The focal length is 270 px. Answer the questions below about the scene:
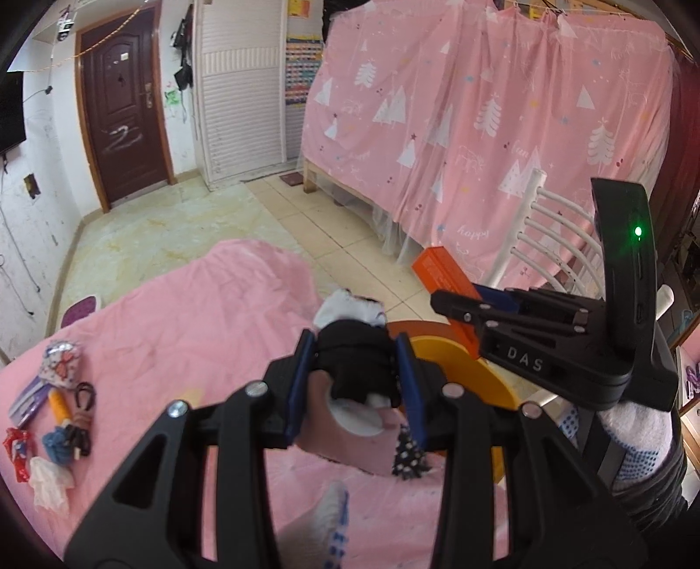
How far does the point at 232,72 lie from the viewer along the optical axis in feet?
4.925

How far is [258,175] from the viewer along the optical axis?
2249 mm

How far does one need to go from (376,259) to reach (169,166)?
2.314 m

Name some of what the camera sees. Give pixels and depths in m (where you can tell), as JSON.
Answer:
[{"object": "yellow bin", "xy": [464, 368], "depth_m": 0.349}, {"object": "tissue", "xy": [48, 482]}, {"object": "patterned pouch", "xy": [61, 359]}, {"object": "pink-covered table", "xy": [184, 315], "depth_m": 0.215}, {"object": "red wrapper", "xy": [18, 447]}]

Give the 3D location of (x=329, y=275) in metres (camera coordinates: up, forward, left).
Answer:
(0.004, 1.386, 0.127)

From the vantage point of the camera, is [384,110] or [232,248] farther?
[384,110]

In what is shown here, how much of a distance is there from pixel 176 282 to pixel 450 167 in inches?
43.55

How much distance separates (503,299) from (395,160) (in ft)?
4.129

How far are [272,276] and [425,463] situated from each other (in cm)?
21.9

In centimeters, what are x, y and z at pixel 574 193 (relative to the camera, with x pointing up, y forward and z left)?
(30.5, 70.4, -80.7)

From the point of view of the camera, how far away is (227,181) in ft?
6.921

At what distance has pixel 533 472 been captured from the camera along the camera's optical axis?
0.041 m

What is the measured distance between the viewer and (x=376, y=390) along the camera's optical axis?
3.77 inches

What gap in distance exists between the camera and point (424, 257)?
0.661 feet

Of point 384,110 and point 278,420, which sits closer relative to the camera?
point 278,420

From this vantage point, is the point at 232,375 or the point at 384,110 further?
the point at 384,110

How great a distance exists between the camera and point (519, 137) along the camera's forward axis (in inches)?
31.80

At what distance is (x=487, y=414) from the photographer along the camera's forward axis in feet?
0.209
